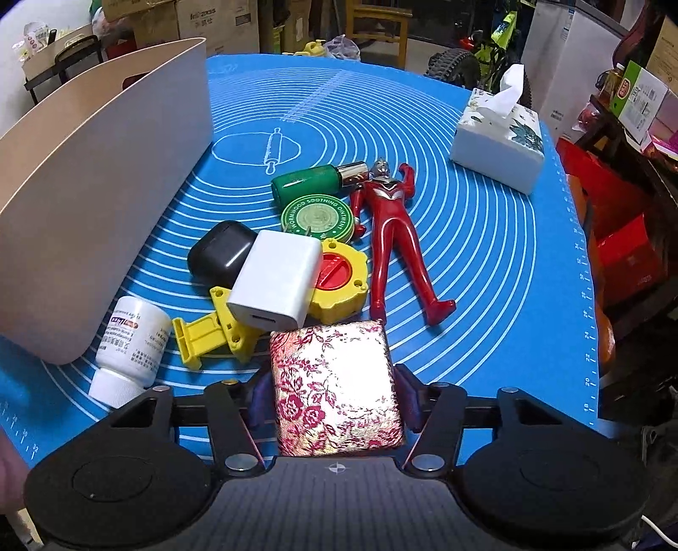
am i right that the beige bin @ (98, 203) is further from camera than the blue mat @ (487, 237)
No
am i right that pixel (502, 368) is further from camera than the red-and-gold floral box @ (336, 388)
Yes
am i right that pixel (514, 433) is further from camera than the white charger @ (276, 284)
No
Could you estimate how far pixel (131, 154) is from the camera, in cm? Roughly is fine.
Somewhere near 16 centimeters.
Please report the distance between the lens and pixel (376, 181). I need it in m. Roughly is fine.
I'd estimate 0.22 meters.
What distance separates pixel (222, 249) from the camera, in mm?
About 186 millimeters.
